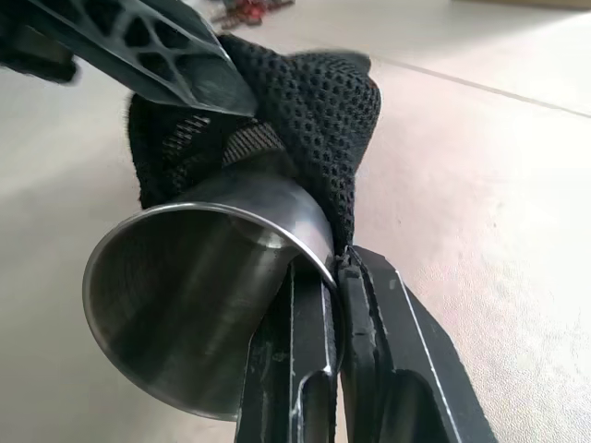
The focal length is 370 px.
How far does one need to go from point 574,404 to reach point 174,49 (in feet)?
0.49

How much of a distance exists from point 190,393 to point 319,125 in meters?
0.08

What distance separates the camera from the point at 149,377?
0.286 ft

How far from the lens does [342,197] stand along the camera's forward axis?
107mm

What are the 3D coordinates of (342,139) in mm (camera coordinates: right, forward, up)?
(16, 112, 25)

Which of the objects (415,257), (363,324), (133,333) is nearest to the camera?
(363,324)

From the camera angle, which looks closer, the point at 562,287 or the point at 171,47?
the point at 171,47

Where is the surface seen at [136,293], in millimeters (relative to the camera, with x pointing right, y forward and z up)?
(-39, 91, -18)

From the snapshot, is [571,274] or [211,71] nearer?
[211,71]

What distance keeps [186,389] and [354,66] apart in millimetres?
109

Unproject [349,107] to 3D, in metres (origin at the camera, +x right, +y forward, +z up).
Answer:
(0.018, 0.116, 0.036)

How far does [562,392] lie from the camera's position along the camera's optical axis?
0.354 feet

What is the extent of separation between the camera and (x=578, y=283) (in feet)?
0.43

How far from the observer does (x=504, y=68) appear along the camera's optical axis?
0.24 metres

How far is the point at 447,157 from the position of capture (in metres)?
0.19

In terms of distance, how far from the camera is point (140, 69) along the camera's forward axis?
9.1 cm

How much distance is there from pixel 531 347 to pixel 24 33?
17.1 cm

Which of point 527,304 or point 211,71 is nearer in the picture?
point 211,71

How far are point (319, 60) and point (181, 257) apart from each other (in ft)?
0.25

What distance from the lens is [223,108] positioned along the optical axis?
0.11 m

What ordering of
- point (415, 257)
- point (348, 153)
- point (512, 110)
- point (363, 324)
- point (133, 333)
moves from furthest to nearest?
point (512, 110), point (415, 257), point (348, 153), point (133, 333), point (363, 324)

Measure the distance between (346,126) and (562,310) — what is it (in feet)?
0.32

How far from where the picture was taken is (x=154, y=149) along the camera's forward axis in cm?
12.3
